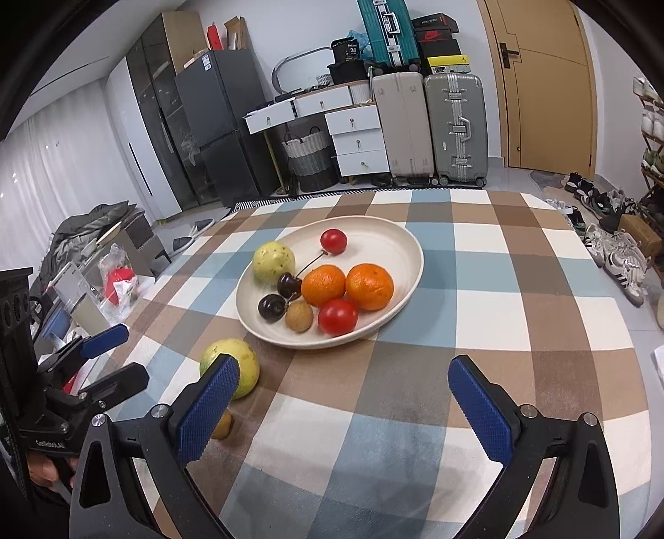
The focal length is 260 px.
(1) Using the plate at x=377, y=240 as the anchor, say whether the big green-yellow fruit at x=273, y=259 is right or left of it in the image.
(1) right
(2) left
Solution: 2
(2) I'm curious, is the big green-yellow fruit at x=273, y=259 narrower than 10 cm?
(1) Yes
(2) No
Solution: 1
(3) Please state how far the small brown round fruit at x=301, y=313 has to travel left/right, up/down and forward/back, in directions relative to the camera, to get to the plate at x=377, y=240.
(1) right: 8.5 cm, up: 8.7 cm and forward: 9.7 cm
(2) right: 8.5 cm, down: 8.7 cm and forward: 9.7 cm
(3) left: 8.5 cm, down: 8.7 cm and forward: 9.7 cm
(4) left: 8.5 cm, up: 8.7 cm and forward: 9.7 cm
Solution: 1
